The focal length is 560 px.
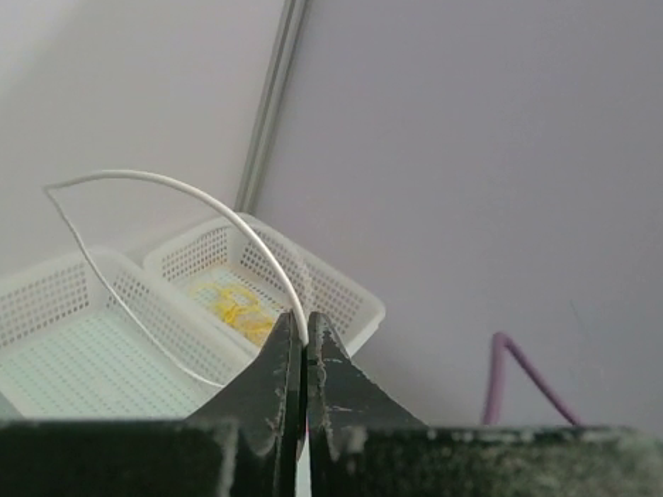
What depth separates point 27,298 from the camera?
2.516ft

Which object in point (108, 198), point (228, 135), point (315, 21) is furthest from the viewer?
point (228, 135)

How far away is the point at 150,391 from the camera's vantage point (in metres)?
0.788

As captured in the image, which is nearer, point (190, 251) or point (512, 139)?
point (512, 139)

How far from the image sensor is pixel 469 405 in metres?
0.919

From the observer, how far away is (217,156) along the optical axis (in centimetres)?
95.2

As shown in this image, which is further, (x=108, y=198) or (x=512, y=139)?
(x=108, y=198)

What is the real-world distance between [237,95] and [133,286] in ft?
1.146

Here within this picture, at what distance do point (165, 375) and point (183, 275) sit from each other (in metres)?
0.203

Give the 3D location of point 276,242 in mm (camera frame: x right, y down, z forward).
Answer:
(-102, -10, 1029)

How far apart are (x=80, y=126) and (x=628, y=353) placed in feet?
2.552

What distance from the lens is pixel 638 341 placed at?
72.9 centimetres

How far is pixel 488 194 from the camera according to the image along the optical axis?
0.794 m

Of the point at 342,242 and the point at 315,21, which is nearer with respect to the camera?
the point at 315,21

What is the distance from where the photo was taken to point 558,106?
704 mm

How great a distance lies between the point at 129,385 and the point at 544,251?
0.615 m

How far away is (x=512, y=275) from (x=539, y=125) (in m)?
0.214

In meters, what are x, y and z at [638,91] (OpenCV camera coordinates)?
(0.352, -0.181, 0.648)

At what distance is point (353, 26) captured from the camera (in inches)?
33.18

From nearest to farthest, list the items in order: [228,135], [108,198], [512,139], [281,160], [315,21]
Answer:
[512,139] < [108,198] < [315,21] < [228,135] < [281,160]

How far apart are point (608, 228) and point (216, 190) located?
63.8 cm

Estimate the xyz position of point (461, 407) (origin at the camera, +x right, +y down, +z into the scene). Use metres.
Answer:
(0.216, 0.266, 0.929)

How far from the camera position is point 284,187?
3.368ft
